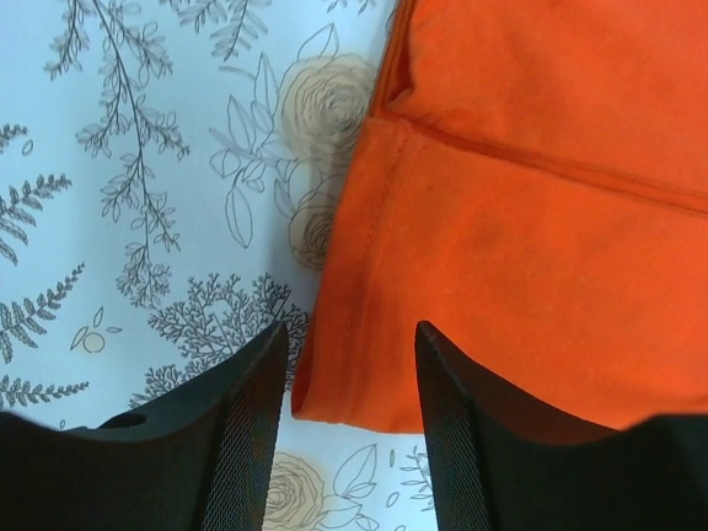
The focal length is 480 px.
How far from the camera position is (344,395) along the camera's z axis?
172 millimetres

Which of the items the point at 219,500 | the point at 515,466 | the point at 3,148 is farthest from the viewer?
the point at 3,148

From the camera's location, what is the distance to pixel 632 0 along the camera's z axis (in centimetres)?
16.4

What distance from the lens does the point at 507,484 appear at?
5.8cm

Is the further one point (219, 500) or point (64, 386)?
point (64, 386)

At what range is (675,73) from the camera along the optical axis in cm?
16.9

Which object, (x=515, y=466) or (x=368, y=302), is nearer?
(x=515, y=466)

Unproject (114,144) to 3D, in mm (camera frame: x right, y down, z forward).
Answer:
(-78, -40, 158)

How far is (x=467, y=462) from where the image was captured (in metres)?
0.077

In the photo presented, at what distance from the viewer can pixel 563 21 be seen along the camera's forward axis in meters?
0.162

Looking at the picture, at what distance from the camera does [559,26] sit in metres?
0.162

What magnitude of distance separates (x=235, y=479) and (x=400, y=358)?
3.83 inches

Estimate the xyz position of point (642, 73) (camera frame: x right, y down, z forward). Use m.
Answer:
(0.101, -0.067, 0.167)

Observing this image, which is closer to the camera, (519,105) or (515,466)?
(515,466)

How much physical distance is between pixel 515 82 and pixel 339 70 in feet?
0.194

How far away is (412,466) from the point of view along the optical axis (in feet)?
0.633

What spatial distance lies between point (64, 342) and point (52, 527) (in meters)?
0.148

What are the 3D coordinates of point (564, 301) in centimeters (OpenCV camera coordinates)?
(7.8, 1.3, 17.7)

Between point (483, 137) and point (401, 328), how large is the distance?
0.233ft

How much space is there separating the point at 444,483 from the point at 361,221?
0.278 ft

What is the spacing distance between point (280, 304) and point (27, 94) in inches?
4.15

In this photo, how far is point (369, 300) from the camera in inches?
6.48

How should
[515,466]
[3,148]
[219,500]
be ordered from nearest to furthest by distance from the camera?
1. [515,466]
2. [219,500]
3. [3,148]
